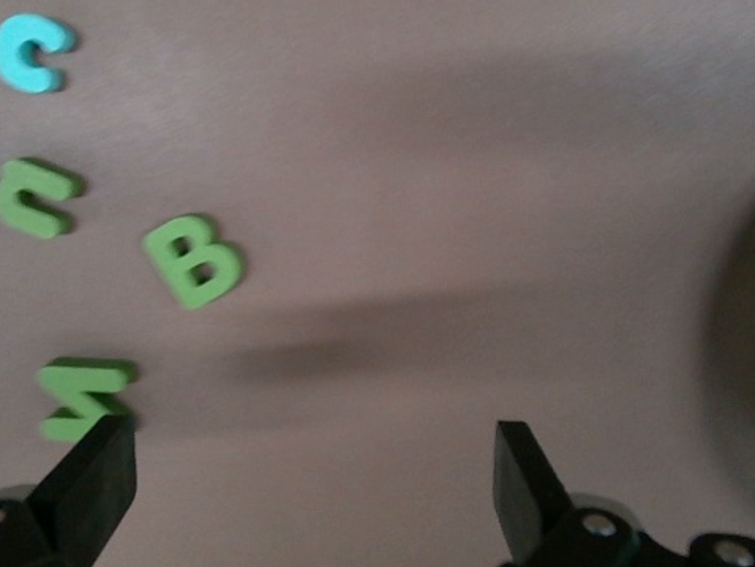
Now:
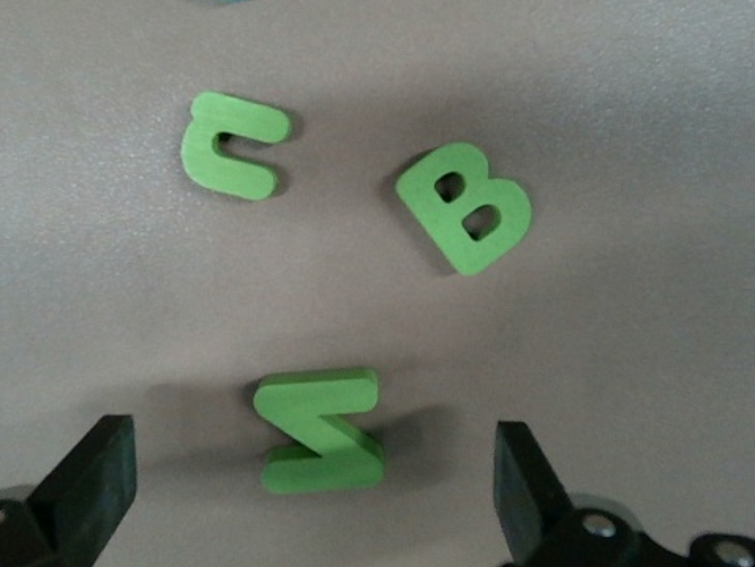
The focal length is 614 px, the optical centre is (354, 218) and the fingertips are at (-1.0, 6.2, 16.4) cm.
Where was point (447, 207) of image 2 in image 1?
[179, 260]
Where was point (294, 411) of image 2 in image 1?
[65, 386]
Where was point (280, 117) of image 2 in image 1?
[65, 182]
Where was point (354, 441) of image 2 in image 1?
[106, 409]
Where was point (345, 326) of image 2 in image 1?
[108, 330]
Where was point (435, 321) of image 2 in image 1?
[170, 335]
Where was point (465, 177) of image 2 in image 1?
[193, 240]
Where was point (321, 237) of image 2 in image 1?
[93, 267]
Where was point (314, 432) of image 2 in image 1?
[78, 402]
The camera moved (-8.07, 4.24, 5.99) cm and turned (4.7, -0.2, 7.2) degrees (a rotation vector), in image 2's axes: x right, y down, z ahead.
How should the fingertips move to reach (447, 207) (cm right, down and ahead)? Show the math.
Same point in image 1: (179, 260)
Lens distortion: small
Corrected for the turn = (179, 260) rotated by (-4.7, 0.2, -7.2) degrees = (189, 333)
Shift in x = 189 − 447 = -258 px
Pixels from centre = 189 − 354 = -165 px
Depth = (focal length × move right − pixels from centre × move ahead) ÷ shift = (614 × (-8.07) − (-165) × 5.99) ÷ (-258) = (-4954.98 − (-988.35)) ÷ (-258) = -3966.63 ÷ (-258) = 15.4 cm
Right of the camera = (x − centre x) × depth ÷ focal length = (447 − 354) × 15.4 ÷ 614 = 2.3 cm
Down from the camera = (y − centre y) × depth ÷ focal length = (207 − 218) × 15.4 ÷ 614 = -0.3 cm
From the fingertips = (right, down, depth) − fingertips = (2.3, -0.3, 15.4) − (-1.0, 6.2, 16.4) = (3.3, -6.5, -1.0) cm
Would the fingertips close on that exact spot? no
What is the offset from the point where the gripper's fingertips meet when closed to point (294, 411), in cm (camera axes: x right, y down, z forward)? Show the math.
Same point in image 1: (65, 386)
Lens distortion: small
Corrected for the turn = (65, 386) rotated by (-4.7, 0.2, -7.2) degrees = (86, 477)
Shift in x = 86 − 294 = -208 px
Pixels from centre = 86 − 354 = -268 px
Depth = (focal length × move right − pixels from centre × move ahead) ÷ shift = (614 × (-8.07) − (-268) × 5.99) ÷ (-208) = (-4954.98 − (-1605.32)) ÷ (-208) = -3349.66 ÷ (-208) = 16.1 cm
Right of the camera = (x − centre x) × depth ÷ focal length = (294 − 354) × 16.1 ÷ 614 = -1.6 cm
Down from the camera = (y − centre y) × depth ÷ focal length = (411 − 218) × 16.1 ÷ 614 = 5.1 cm
From the fingertips = (right, down, depth) − fingertips = (-1.6, 5.1, 16.1) − (-1.0, 6.2, 16.4) = (-0.6, -1.1, -0.3) cm
Would the fingertips close on that exact spot? maybe
